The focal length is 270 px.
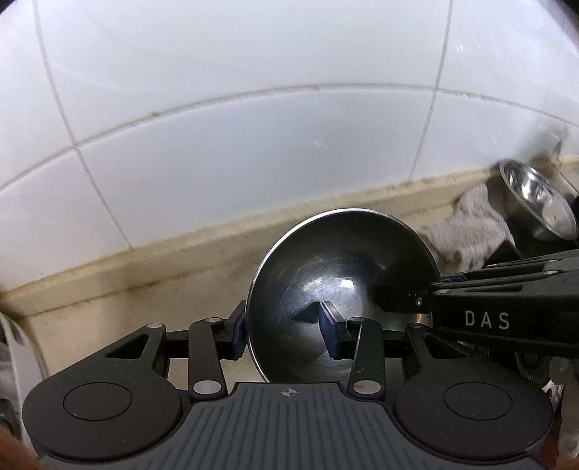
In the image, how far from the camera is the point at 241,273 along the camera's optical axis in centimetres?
28.0

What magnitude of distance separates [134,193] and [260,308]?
0.497 ft

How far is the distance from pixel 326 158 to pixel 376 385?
210 mm

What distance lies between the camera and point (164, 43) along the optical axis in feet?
0.413

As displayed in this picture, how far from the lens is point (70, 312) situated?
0.241 meters

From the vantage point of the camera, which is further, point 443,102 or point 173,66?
point 443,102

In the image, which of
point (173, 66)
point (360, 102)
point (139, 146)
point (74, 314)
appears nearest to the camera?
point (173, 66)

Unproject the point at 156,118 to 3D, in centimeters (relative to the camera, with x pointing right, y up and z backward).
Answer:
(-9.3, 9.0, -16.3)

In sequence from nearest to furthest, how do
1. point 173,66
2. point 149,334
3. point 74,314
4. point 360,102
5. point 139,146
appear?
point 149,334, point 173,66, point 139,146, point 360,102, point 74,314

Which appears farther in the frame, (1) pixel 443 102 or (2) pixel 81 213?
(1) pixel 443 102

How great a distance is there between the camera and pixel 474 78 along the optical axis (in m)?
0.202

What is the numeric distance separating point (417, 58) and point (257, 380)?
1.026 ft

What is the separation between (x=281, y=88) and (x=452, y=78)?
18.0 centimetres

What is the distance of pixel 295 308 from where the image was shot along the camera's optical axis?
14.7 cm

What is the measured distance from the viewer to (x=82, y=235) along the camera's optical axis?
0.207 metres

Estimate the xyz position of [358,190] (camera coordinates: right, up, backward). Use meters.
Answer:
(0.075, 0.057, -0.278)

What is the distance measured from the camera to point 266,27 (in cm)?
13.9

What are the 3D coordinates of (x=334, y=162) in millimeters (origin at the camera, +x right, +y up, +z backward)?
(43, 76, -242)

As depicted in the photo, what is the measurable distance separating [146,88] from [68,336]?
0.892 ft

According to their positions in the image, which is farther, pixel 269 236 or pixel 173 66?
pixel 269 236

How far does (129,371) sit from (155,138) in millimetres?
169

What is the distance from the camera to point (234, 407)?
0.051 m

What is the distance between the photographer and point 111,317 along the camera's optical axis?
24.2cm
